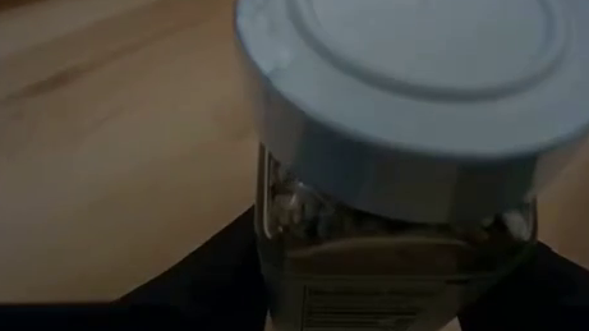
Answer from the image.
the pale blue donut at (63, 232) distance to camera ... Not in frame
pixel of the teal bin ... Teal bin not found
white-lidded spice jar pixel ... (415, 109)
